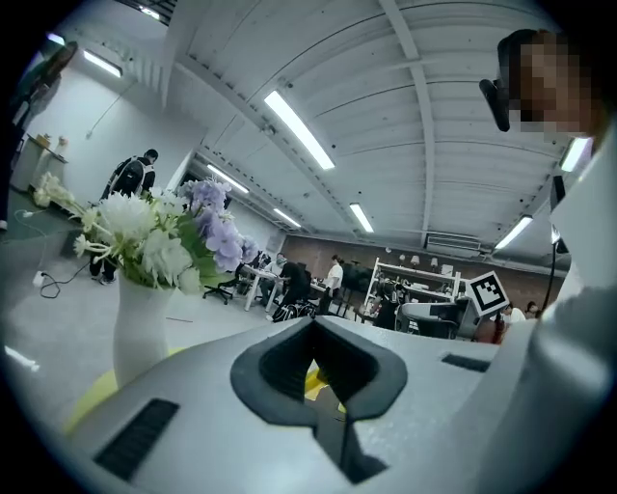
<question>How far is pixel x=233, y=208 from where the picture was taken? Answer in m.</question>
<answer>4.624 metres</answer>
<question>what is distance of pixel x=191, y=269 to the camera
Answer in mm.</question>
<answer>148 millimetres</answer>
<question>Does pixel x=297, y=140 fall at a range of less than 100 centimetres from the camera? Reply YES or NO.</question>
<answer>NO</answer>
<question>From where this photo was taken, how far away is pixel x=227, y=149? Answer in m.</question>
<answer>2.697 metres</answer>
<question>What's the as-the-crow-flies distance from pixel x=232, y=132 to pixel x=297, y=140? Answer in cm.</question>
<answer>133.4 centimetres</answer>
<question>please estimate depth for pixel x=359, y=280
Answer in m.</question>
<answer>4.176 metres</answer>
